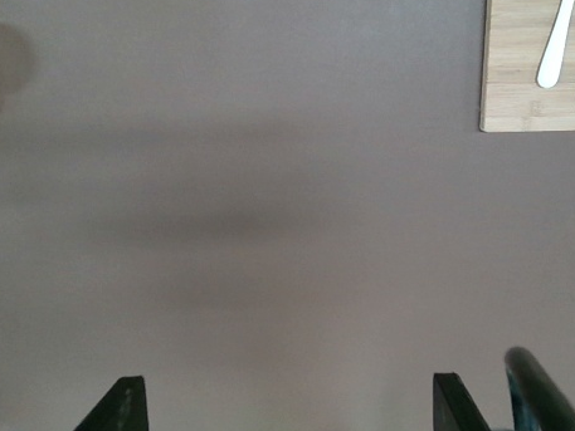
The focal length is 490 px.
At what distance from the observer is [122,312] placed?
2.141 feet

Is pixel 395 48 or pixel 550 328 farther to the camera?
pixel 550 328

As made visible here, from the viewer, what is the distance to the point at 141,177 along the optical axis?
0.59m

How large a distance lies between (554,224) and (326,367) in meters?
0.35

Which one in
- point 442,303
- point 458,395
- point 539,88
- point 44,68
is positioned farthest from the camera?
point 442,303

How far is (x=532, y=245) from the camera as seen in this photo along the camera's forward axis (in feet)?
1.92

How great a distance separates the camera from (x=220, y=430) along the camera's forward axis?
2.297 feet

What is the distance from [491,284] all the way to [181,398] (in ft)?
1.46

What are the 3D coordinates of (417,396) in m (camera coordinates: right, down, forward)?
(0.179, 0.249, 0.663)

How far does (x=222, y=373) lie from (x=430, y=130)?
0.42 meters

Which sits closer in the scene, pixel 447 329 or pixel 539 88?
pixel 539 88

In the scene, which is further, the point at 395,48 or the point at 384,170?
the point at 384,170

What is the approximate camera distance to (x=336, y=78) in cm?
54.4

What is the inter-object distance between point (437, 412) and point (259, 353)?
21.27 inches

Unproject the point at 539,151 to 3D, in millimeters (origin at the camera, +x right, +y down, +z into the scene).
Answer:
(296, -76, 550)

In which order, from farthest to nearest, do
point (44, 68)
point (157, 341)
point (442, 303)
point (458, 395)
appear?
point (157, 341) → point (442, 303) → point (44, 68) → point (458, 395)

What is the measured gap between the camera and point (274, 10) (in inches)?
20.74

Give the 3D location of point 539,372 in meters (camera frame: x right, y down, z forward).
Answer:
(0.071, 0.044, 0.133)

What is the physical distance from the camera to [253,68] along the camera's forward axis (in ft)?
1.79

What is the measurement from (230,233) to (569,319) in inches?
17.82

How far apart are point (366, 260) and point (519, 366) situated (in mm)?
472

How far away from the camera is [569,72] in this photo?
0.51 meters

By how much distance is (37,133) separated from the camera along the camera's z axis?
1.928 ft
